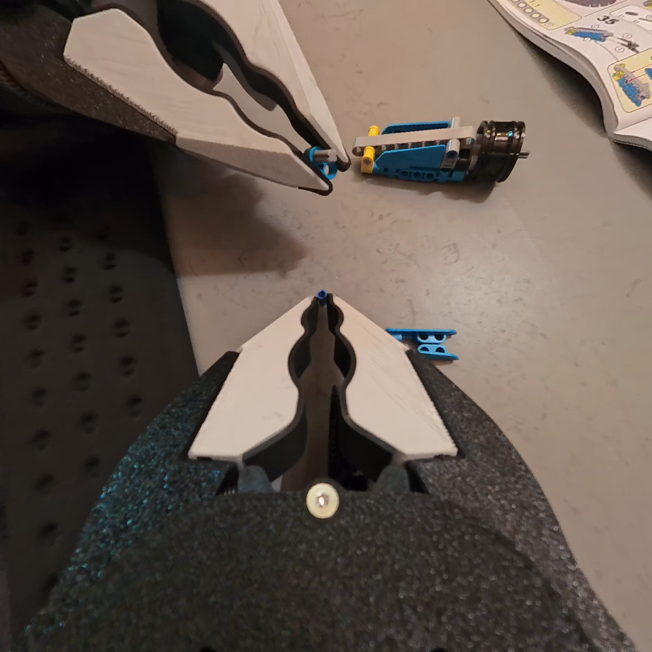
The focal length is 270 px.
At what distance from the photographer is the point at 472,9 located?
21.1cm

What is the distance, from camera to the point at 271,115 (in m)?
0.20

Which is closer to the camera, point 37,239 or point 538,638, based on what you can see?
point 538,638

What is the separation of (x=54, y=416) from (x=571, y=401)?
10.38 inches

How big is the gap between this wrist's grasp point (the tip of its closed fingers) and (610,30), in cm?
26.0

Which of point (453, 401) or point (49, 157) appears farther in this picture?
point (49, 157)

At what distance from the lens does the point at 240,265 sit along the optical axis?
174mm

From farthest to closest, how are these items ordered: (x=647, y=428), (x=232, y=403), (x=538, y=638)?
(x=647, y=428) > (x=232, y=403) > (x=538, y=638)

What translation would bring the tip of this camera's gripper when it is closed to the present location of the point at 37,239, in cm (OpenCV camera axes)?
(-17.2, -3.7, 1.2)

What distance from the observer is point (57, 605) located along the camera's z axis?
43 mm

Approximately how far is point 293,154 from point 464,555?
5.22 inches

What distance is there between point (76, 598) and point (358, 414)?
60mm

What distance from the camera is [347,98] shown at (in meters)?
0.20

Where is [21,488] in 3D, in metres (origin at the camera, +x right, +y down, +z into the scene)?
(-0.145, 0.077, 0.131)

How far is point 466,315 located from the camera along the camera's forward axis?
0.512 feet

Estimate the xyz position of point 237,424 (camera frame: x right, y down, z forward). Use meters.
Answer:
(-0.023, 0.025, 0.070)

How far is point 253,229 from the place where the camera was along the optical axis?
180 millimetres

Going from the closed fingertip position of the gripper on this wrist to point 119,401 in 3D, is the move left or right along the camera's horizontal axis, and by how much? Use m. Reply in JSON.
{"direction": "left", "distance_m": 0.103}

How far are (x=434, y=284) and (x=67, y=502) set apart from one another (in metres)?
0.22

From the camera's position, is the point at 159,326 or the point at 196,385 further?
the point at 159,326

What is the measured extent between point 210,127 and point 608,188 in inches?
8.92

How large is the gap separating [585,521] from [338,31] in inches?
13.99

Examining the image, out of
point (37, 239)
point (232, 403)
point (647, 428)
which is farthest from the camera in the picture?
point (37, 239)

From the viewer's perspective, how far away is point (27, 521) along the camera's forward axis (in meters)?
0.13

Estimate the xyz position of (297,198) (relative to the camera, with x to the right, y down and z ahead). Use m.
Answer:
(-0.019, -0.085, 0.183)

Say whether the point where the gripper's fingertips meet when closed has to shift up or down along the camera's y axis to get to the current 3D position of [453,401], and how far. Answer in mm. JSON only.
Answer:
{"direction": "down", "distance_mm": 36}

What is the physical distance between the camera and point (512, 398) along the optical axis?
14.4 centimetres
